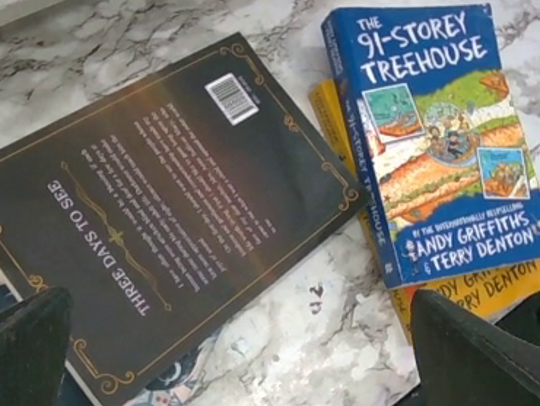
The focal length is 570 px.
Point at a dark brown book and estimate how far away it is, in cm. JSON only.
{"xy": [162, 202], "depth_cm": 32.8}
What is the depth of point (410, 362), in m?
0.402
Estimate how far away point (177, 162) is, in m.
0.338
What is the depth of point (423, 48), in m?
0.413
